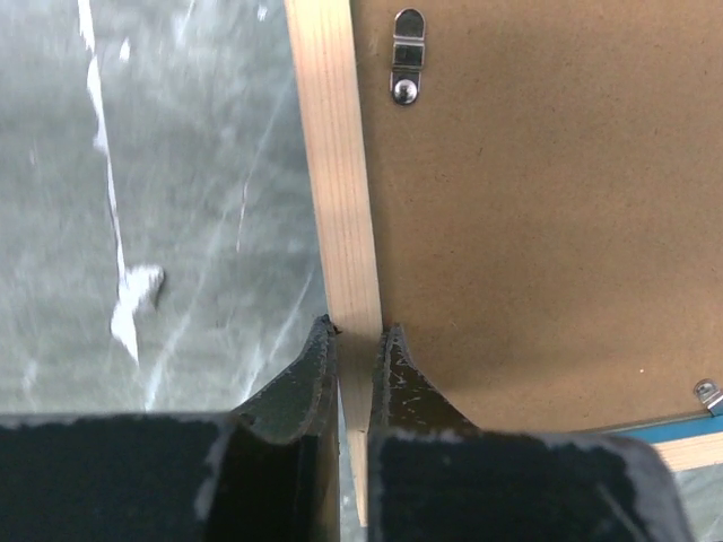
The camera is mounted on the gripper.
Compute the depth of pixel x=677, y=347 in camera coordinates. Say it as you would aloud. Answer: Sixteen centimetres
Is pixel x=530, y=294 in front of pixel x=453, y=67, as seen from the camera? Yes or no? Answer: No
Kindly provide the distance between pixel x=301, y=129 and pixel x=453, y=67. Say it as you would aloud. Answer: Five centimetres
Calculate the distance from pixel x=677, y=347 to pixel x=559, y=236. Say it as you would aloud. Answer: Six centimetres
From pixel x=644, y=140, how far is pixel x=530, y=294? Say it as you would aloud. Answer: Six centimetres
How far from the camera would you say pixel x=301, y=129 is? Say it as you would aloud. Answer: Fourteen centimetres
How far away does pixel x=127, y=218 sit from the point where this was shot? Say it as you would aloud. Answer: Fourteen centimetres
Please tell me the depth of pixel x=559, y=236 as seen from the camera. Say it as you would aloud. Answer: Fifteen centimetres
